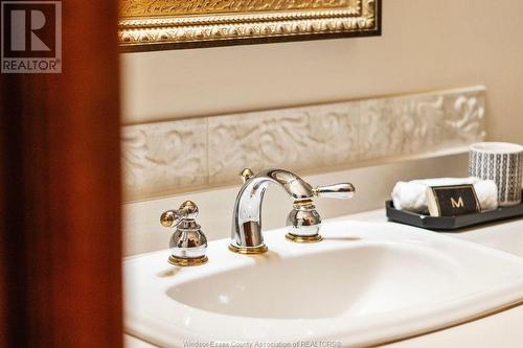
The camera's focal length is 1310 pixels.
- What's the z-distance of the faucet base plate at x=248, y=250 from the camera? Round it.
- 1.9 meters
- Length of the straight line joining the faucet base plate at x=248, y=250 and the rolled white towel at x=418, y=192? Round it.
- 0.4 meters
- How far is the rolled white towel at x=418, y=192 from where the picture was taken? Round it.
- 2.1 meters
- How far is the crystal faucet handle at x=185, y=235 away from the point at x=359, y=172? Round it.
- 0.5 meters
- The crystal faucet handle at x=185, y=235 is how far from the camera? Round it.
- 1.8 meters
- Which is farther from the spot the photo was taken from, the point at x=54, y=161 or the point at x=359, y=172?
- the point at x=359, y=172
